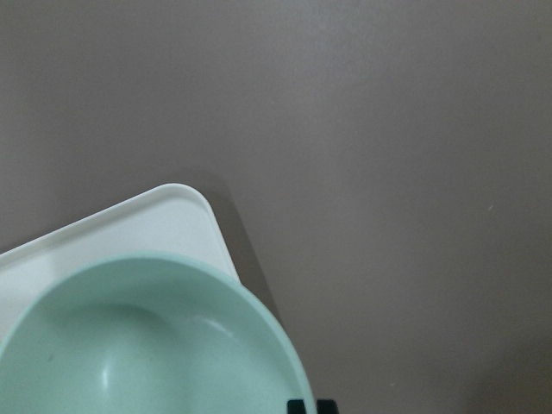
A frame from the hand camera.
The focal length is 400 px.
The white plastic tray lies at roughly 0.332 m from the camera.
